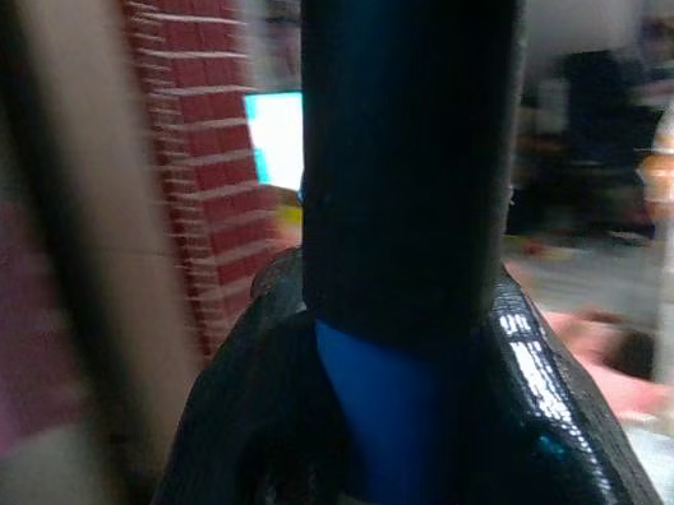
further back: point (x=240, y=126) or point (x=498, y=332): Point (x=240, y=126).
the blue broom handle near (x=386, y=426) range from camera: 6.2cm.
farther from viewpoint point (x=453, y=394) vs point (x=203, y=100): Point (x=203, y=100).
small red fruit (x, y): No small red fruit visible.
